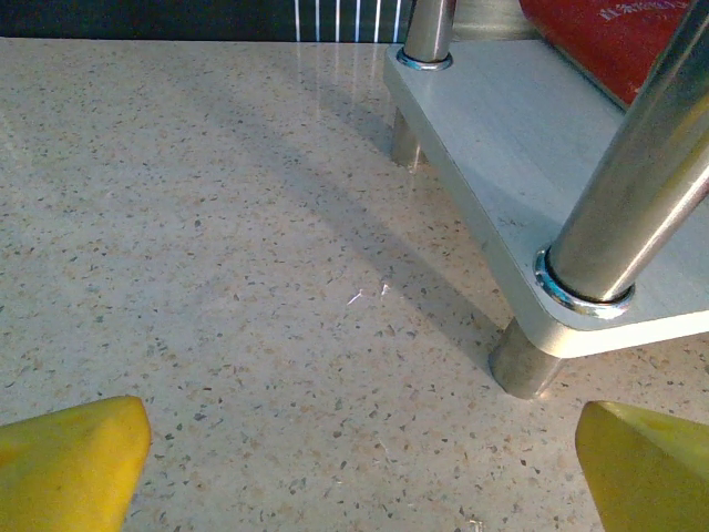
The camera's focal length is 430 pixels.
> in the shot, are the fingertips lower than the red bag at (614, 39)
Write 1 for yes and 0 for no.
1
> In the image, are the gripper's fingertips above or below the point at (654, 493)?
above
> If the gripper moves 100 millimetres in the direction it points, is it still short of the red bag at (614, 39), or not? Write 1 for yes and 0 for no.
1
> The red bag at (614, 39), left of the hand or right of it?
right
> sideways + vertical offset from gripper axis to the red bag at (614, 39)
127 millimetres right, 77 millimetres up
